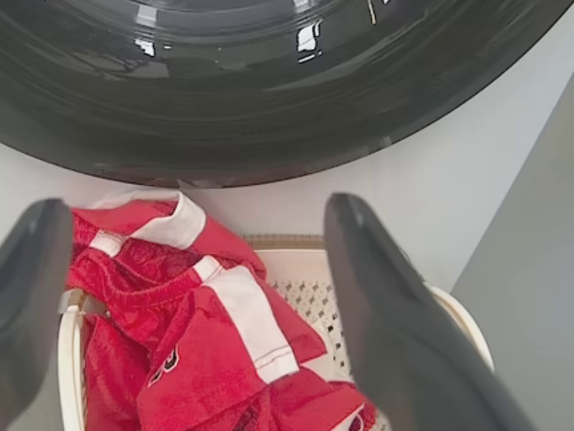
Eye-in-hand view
> Compute the depth of pixel x=383, y=83 in camera coordinates. [m] No need to be exact. Reply in plain English.
In camera coordinates, pixel x=383, y=83 has a depth of 0.41m.
> What's the depth of pixel x=203, y=264 in this frame, in m? No need to be exact. Reply in plain English.
The z-distance from the camera to pixel x=203, y=264 is 0.47m.
> Find the depth of pixel x=536, y=198. [m] No need to be exact. Reply in plain English.
The camera is separated from pixel x=536, y=198 by 0.89m.
> Roughly how far is pixel x=203, y=264 from pixel x=536, y=198 in the actual scene, in m? No need to be exact. Reply in plain English.
The distance from pixel x=203, y=264 to pixel x=536, y=198 is 0.57m.
> Distance between pixel x=316, y=140 and pixel x=541, y=25 please
[m] No need to be exact. Reply in plain English.
The segment joining pixel x=316, y=140 and pixel x=541, y=25 has a length of 0.15m.
> Which of pixel x=93, y=210 and pixel x=541, y=25 is at the greater distance from the camera? Reply in plain English.
Between pixel x=541, y=25 and pixel x=93, y=210, the one that lies farther from the camera is pixel x=93, y=210.
